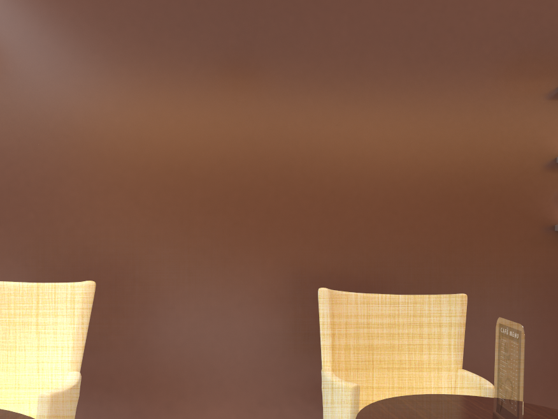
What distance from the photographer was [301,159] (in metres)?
3.55

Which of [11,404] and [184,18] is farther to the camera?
[184,18]

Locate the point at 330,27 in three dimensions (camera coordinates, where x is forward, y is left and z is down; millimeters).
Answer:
(3604, -333, -1168)

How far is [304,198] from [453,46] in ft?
4.49

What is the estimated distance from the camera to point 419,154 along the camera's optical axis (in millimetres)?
3560

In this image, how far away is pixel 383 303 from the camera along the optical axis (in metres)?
2.78

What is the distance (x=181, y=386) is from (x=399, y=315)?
144 centimetres

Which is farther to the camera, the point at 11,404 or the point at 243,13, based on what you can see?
the point at 243,13

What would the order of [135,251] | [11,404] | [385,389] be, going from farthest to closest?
[135,251], [385,389], [11,404]

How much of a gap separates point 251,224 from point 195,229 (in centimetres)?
34

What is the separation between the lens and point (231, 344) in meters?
3.45

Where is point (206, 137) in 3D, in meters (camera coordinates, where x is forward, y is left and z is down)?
(3.50, 0.45, -0.45)

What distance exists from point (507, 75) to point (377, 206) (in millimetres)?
1172

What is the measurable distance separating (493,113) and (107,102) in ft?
7.85

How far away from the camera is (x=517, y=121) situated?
3.52 meters

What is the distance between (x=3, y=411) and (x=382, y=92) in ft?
9.05

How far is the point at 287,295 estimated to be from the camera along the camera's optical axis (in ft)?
11.5

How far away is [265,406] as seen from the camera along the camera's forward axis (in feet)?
11.3

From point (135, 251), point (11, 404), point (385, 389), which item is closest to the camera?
point (11, 404)

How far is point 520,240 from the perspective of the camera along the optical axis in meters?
3.47

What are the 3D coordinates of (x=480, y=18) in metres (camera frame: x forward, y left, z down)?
(3.58, -1.29, -1.22)

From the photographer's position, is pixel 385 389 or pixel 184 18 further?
pixel 184 18

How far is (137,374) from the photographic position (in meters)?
3.37
